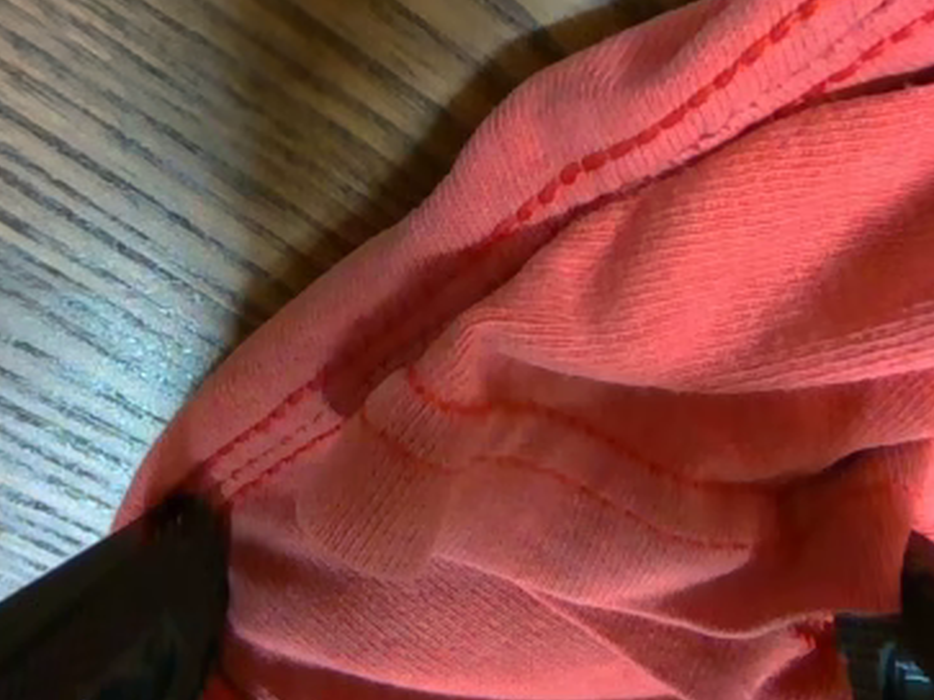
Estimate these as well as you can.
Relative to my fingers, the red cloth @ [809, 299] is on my right.
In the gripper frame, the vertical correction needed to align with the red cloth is 3.1 centimeters up.
